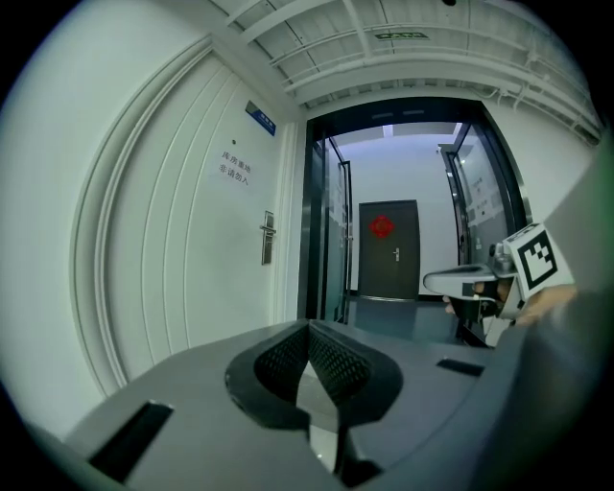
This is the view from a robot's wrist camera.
measured depth of the spot at pixel x=373, y=222	11.0 ft
farther one between the spot at pixel x=380, y=132 and the spot at pixel x=332, y=234	the spot at pixel x=380, y=132
more distant of the spot at pixel x=225, y=123 / the spot at pixel x=417, y=158	the spot at pixel x=417, y=158
straight-line distance the spot at pixel x=370, y=223 to the spot at pixel x=417, y=158	7.6 ft
